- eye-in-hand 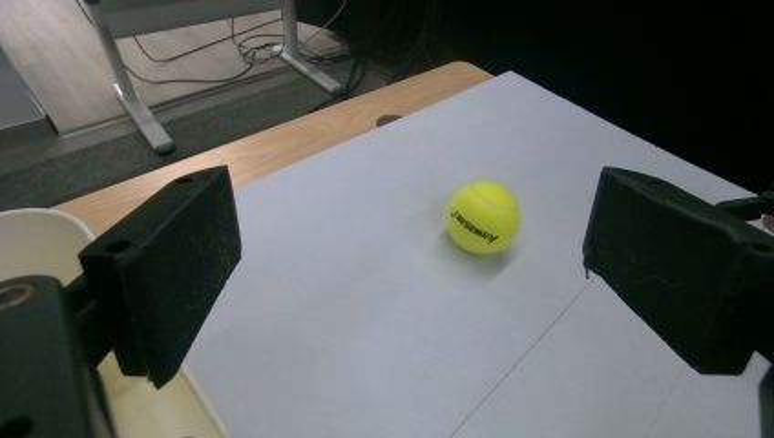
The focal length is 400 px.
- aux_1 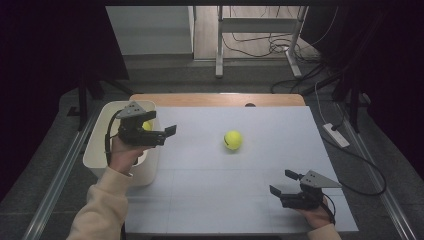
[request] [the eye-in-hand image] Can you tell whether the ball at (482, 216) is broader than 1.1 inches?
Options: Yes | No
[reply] Yes
